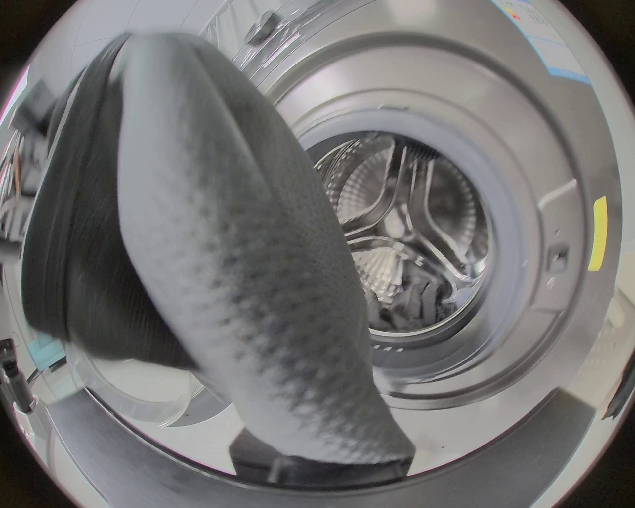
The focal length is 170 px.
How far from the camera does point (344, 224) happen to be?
1.610 feet

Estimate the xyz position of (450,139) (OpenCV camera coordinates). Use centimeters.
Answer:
(9.3, -8.1, 8.8)

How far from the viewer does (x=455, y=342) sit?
154mm

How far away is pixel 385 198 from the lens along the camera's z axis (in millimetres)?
386

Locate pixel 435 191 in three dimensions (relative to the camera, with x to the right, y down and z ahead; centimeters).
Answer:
(27.5, -14.6, 34.1)

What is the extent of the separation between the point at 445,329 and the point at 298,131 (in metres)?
0.31

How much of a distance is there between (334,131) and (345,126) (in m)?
0.01

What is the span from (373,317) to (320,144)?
266 millimetres

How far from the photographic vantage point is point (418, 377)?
0.545 feet

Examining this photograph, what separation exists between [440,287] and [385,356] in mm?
273

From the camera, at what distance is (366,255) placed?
0.51 metres

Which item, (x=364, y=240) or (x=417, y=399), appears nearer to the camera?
(x=417, y=399)

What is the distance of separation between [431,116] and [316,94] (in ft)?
0.36

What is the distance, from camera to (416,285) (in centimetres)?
42.0

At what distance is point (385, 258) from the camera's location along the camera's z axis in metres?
0.48

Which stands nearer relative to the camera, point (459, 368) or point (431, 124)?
point (431, 124)

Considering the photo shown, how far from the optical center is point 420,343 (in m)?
0.21

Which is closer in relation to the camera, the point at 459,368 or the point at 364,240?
the point at 459,368

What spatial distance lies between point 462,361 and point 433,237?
295 mm

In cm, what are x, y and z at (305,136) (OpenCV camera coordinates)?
(-1.3, -11.7, 15.1)

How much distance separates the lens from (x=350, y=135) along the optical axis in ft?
0.45

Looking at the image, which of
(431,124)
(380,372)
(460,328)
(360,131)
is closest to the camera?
(431,124)

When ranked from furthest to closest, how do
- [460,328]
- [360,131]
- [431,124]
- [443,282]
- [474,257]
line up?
[443,282] → [474,257] → [460,328] → [360,131] → [431,124]
